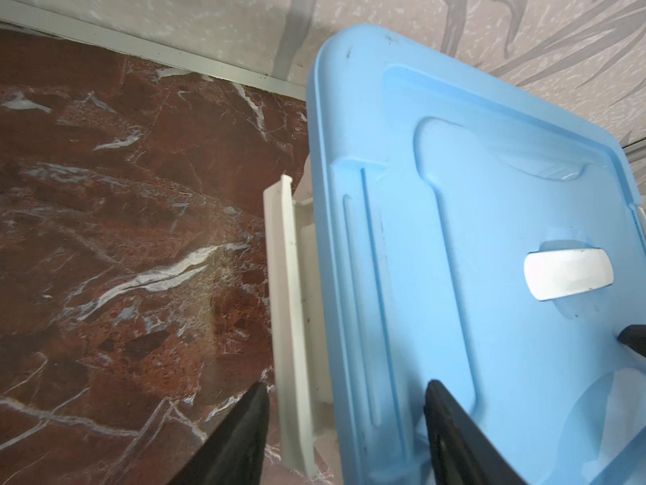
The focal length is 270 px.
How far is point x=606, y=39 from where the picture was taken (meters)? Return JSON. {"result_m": 0.321}
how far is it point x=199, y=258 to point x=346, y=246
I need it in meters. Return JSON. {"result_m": 0.188}
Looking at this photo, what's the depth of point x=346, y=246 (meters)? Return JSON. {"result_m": 0.094}
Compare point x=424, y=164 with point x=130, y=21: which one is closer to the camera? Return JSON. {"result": "point x=424, y=164"}
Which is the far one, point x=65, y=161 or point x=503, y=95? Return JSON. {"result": "point x=65, y=161"}
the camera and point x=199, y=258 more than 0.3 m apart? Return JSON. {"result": false}
